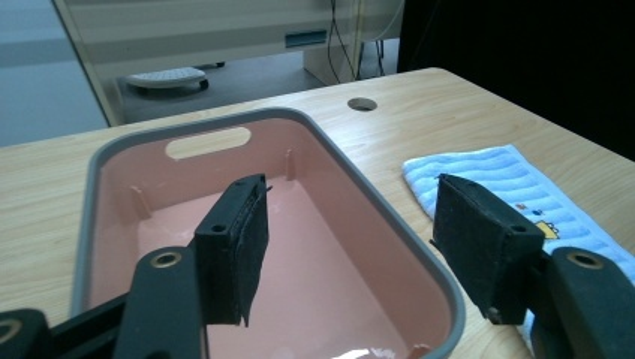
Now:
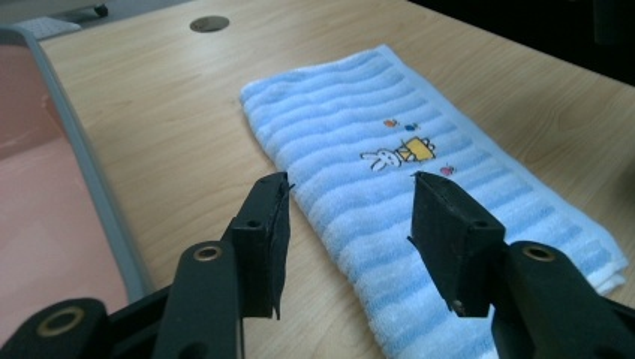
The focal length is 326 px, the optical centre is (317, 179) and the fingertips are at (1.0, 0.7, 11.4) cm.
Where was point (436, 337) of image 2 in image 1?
out of view
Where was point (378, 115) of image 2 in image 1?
[510, 199]
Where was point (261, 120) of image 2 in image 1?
[423, 188]
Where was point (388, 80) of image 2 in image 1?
[515, 172]
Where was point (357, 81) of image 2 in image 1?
[490, 169]
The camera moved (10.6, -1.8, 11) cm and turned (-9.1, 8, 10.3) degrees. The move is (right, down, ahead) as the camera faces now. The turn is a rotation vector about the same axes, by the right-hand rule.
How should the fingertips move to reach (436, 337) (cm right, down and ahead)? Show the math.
Match in image 1: out of view, so can't triangulate
Depth ≈ 15.4 cm
Right of the camera = (x − centre x) × depth ÷ focal length = (436 − 317) × 15.4 ÷ 326 = 5.6 cm
Down from the camera = (y − centre y) × depth ÷ focal length = (337 − 179) × 15.4 ÷ 326 = 7.5 cm
Offset = (right, down, depth) − fingertips = (5.6, 7.5, 15.4) − (1.0, 0.7, 11.4) = (4.6, 6.8, 4.0) cm
Is that point where the fingertips would close? no
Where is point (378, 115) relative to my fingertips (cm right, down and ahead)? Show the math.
Match in image 1: (510, 199)
Lens distortion: small
Corrected for the turn = (510, 199) rotated by (9.1, -8, -10.3) degrees = (451, 119)
Shift in x = 451 − 378 = 73 px
Pixels from centre = 451 − 317 = 134 px
Depth = (focal length × move right − pixels from centre × move ahead) ÷ shift = (326 × 10.6 − 134 × 11) ÷ 73 = (3455.6 − 1474) ÷ 73 = 1981.6 ÷ 73 = 27.1 cm
Right of the camera = (x − centre x) × depth ÷ focal length = (378 − 317) × 27.1 ÷ 326 = 5.1 cm
Down from the camera = (y − centre y) × depth ÷ focal length = (115 − 179) × 27.1 ÷ 326 = -5.3 cm
Offset = (right, down, depth) − fingertips = (5.1, -5.3, 27.1) − (1.0, 0.7, 11.4) = (4.1, -6.0, 15.7) cm
Is that point where the fingertips would close? no
